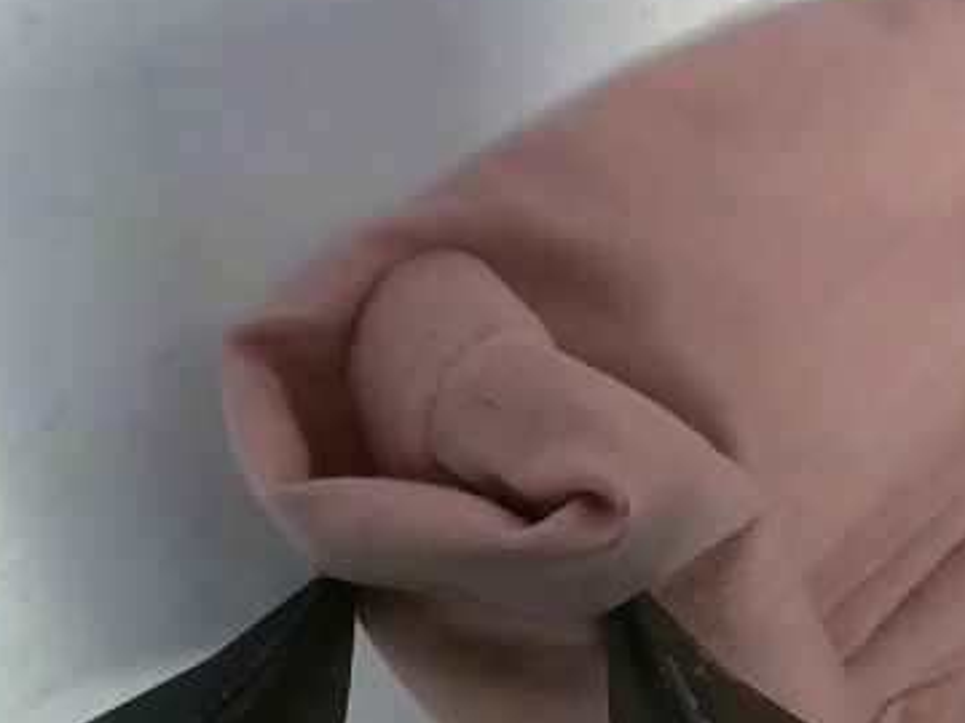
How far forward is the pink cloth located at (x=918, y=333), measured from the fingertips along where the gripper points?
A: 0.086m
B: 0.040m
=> B
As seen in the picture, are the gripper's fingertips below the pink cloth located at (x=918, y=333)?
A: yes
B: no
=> A
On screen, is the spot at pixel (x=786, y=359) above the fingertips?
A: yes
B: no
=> A
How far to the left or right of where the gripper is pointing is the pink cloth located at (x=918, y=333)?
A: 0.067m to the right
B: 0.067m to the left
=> A
